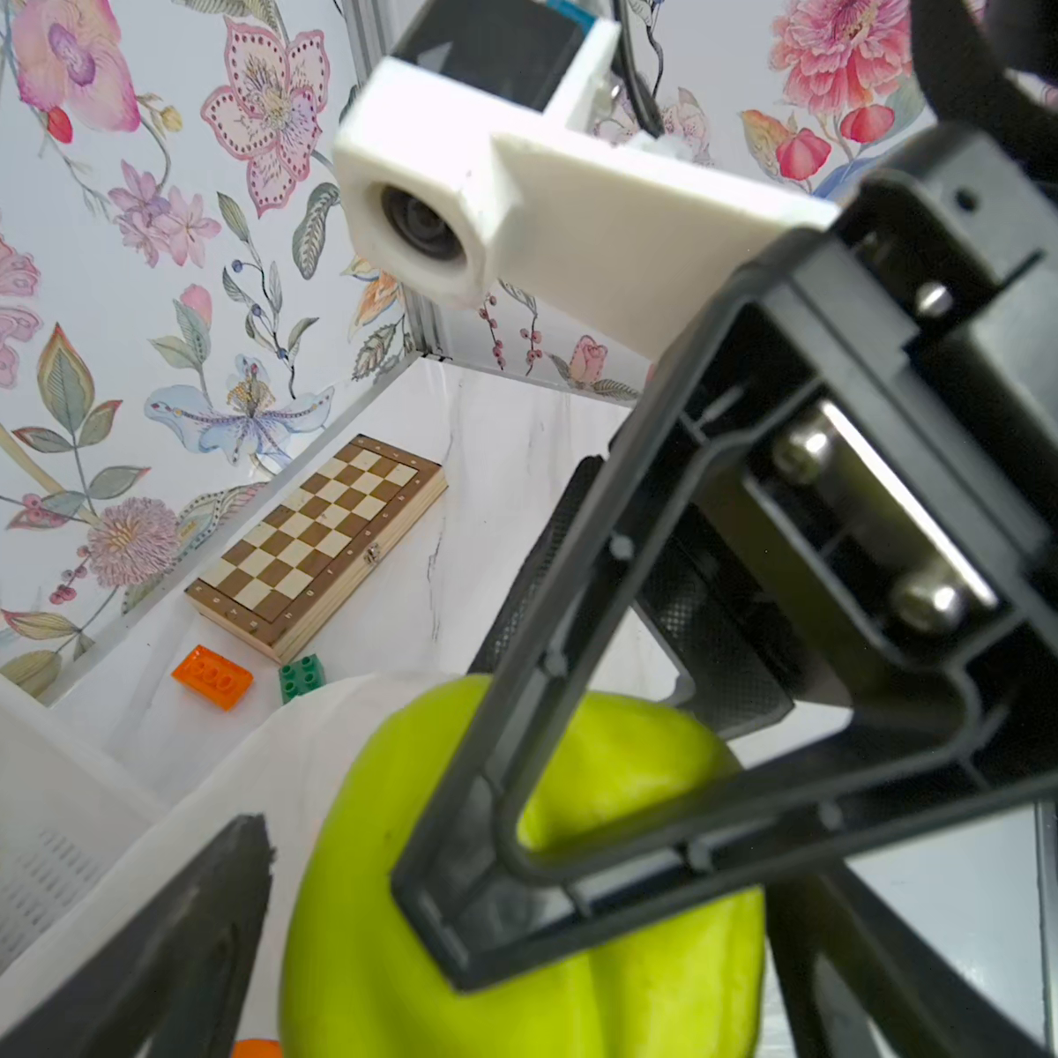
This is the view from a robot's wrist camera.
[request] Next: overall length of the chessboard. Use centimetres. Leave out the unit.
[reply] 23.9
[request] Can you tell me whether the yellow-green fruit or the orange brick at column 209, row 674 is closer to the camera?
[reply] yellow-green fruit
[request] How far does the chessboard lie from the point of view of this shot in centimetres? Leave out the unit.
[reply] 55.1
